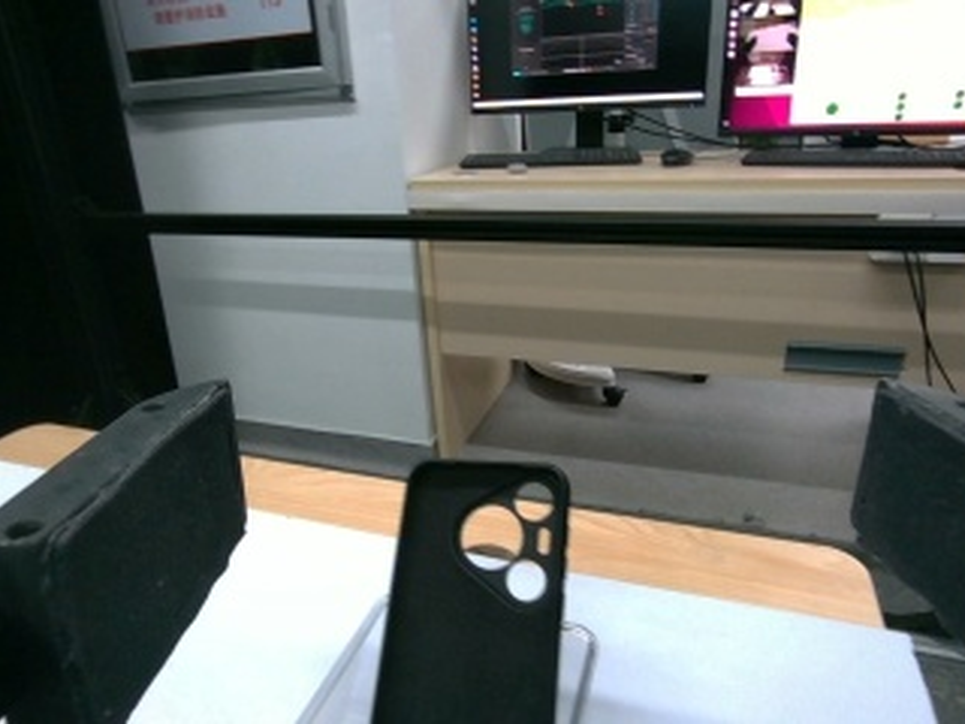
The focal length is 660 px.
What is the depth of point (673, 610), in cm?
38.1
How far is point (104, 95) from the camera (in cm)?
133.6
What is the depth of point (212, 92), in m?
1.496
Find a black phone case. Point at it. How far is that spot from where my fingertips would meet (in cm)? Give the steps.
Where the fingertips would meet: at (541, 412), depth ≈ 11.2 cm
Black phone case: at (471, 635), depth ≈ 28.2 cm
Ahead = object depth − fingertip depth = 28.2 − 11.2 = 17.0 cm
Right of the fingertips ≈ -1.6 cm
Down from the fingertips ≈ 10.9 cm
Total distance = √(ahead² + right² + down²) = √(17.0² + (-1.6)² + 10.9²) = 20.3 cm
